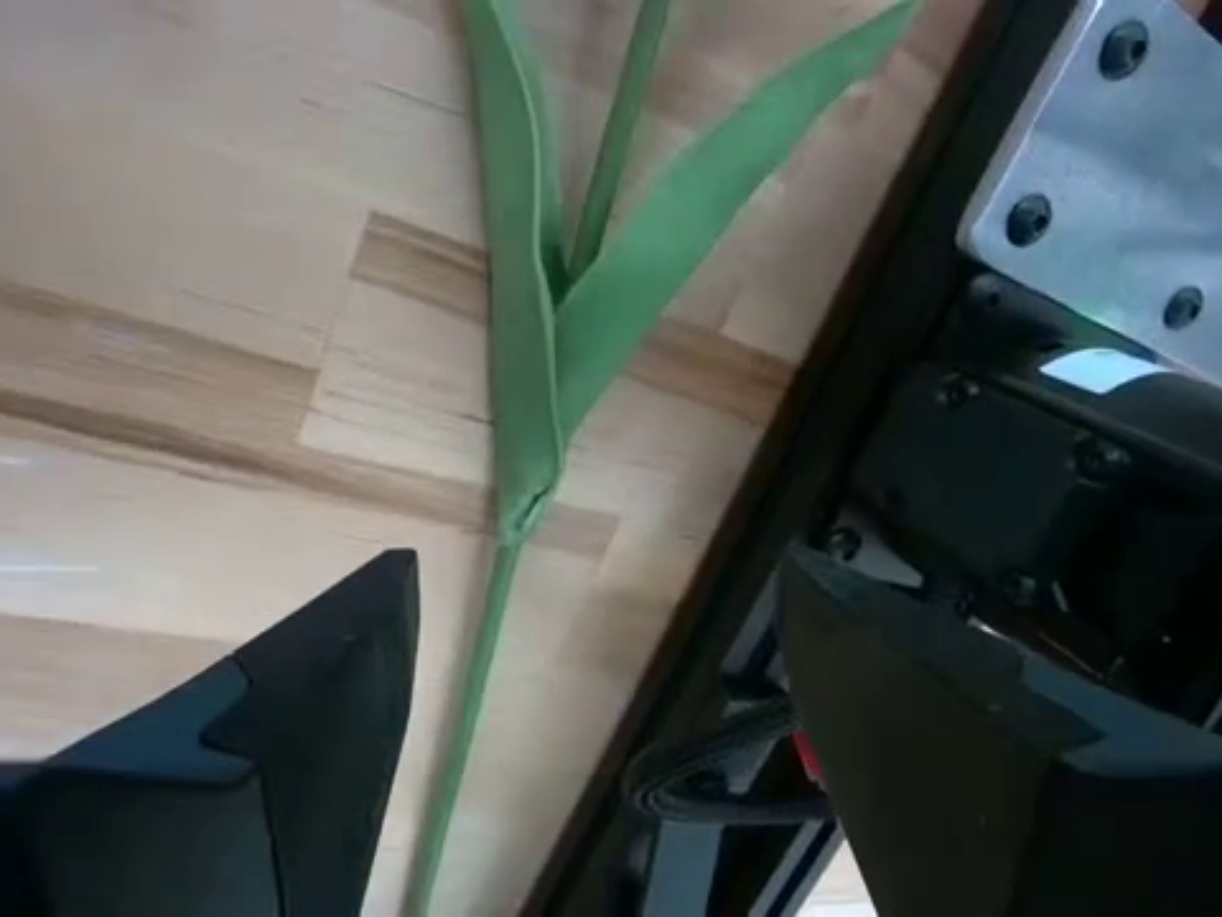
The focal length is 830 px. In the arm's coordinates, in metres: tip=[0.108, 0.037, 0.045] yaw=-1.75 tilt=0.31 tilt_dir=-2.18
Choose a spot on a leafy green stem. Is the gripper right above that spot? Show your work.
Leafy green stem: at (525, 434)
Spot straight below the gripper: (520, 427)
Error right in the image ≈ 0.001 m
Error up in the image ≈ -0.002 m
Image right, in the arm's axes = (cos(yaw), sin(yaw)) = (cos(-1.75), sin(-1.75)) = (-0.178, -0.984)
Image up, in the arm's axes = (-sin(yaw), cos(yaw)) = (0.984, -0.178)
Move = error right · image right + error up · image up = 0.001 · (-0.178, -0.984) + (-0.002) · (0.984, -0.178) = (-0.002, -0.001) m
New position = tip + move = (0.108, 0.037) + (-0.002, -0.001) = (0.106, 0.036) m
Distance to move = √((-0.002)² + (-0.001)²) = 0.002 m
Lined up (within 0.02 m)? 0.002 < 0.02, so yes
